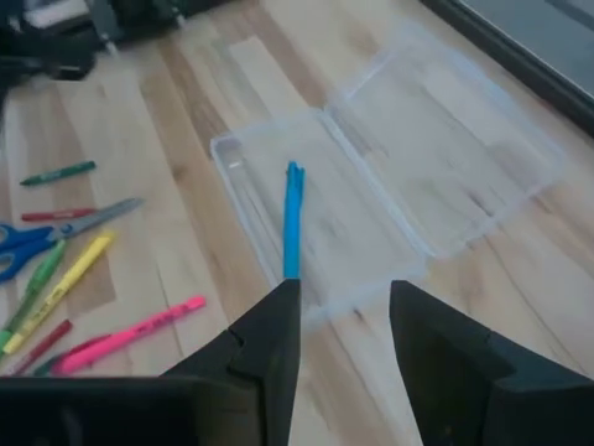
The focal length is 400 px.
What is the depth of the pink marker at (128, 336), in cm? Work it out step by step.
True size ≈ 13.7 cm
Endpoints: (54, 371), (204, 301)
Size in the image = √((204 - 54)² + (371 - 301)²) = 166 px
Distance from the camera = focal length · true size / size in the image = 400 · 13.7 / 166 = 33.0 cm
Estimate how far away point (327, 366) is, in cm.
32.2
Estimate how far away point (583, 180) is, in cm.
38.5
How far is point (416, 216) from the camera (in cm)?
38.4
